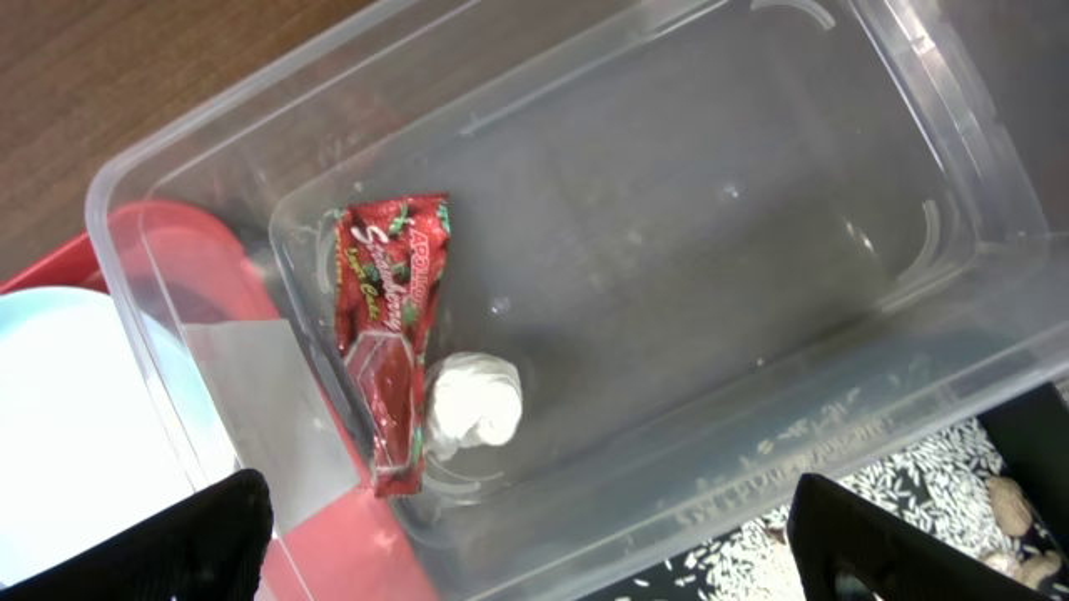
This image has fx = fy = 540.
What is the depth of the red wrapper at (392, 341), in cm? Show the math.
Real size ~ 13.4 cm
Edges: (392, 199), (392, 494)
Size in pixels = 494 - 199 = 295 px
Distance from the camera = focal length * real size / size in pixels = 540 * 13.4 / 295 = 24.5 cm
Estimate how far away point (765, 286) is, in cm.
25.4
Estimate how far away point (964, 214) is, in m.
0.25
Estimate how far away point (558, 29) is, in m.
0.25
